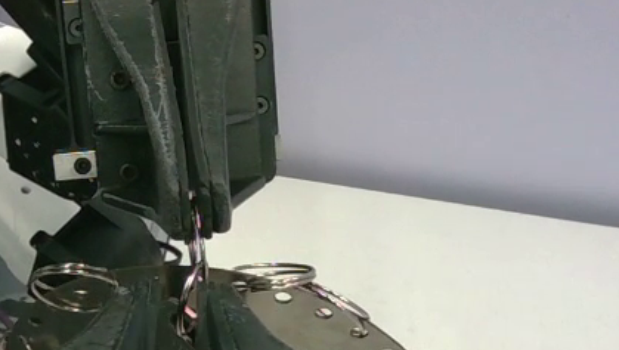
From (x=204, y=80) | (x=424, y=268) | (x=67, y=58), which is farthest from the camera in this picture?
(x=424, y=268)

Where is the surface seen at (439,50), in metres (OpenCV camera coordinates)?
(0.118, -0.116, 0.645)

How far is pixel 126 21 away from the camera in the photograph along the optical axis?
17.4cm

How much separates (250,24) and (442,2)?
452 millimetres

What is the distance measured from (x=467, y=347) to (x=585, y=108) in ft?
0.879

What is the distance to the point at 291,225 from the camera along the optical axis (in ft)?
2.186

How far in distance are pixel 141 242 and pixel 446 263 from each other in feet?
1.151

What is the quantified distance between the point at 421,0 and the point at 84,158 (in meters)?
0.462

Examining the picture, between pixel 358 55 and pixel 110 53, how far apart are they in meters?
0.468

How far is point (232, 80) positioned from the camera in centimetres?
19.8

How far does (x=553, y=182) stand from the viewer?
0.747m

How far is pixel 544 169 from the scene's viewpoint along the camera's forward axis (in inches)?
28.95

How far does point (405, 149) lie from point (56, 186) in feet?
1.507

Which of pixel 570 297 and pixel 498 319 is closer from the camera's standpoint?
pixel 498 319

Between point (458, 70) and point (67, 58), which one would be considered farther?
point (458, 70)

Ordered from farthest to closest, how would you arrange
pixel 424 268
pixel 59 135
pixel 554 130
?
pixel 554 130 > pixel 424 268 > pixel 59 135

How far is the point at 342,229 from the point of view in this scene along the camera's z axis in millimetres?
676

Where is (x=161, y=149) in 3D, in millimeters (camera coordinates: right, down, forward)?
(-35, -6, 147)

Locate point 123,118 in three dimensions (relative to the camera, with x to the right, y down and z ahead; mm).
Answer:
(-59, -18, 199)

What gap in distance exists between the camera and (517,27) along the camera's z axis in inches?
24.81

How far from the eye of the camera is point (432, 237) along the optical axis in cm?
69.5

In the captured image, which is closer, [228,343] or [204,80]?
[228,343]

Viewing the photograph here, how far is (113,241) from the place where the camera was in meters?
0.412
